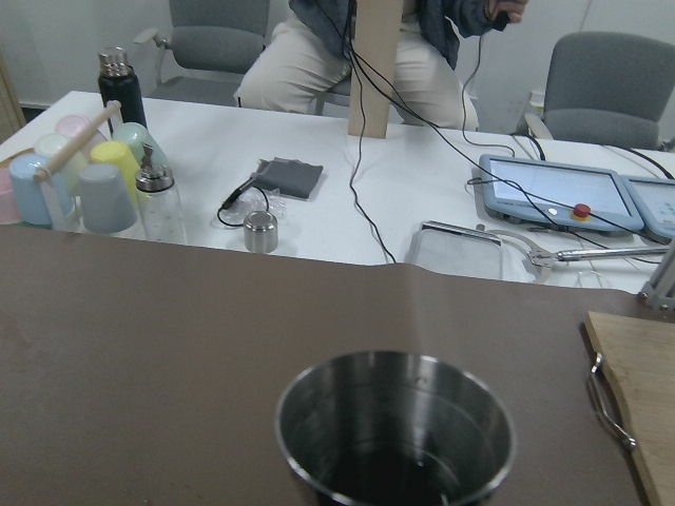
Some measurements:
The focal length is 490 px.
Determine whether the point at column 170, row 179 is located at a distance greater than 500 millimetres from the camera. yes
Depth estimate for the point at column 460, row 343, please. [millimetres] I'd estimate 571 millimetres.
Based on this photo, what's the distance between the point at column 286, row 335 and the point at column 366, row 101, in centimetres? I'd say 72.8 centimetres.
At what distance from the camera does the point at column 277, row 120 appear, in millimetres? Close to 1213 millimetres.
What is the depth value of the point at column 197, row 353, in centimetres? About 53.3 centimetres from the camera.
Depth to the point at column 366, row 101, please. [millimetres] About 1123 millimetres.
